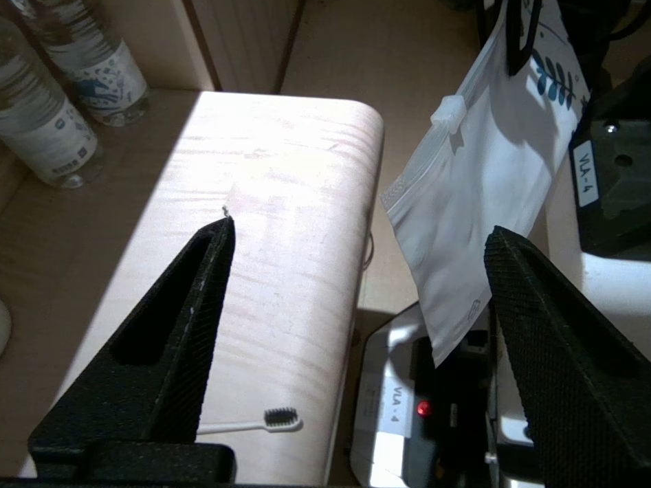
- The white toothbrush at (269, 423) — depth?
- 32.6 centimeters
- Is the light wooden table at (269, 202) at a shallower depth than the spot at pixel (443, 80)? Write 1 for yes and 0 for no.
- 1
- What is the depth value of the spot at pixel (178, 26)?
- 44.8 centimeters
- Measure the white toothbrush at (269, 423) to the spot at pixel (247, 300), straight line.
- 10.3 centimeters
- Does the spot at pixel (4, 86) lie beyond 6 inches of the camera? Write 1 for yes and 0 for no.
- 1
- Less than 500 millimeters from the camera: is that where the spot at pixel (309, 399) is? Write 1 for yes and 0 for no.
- 1
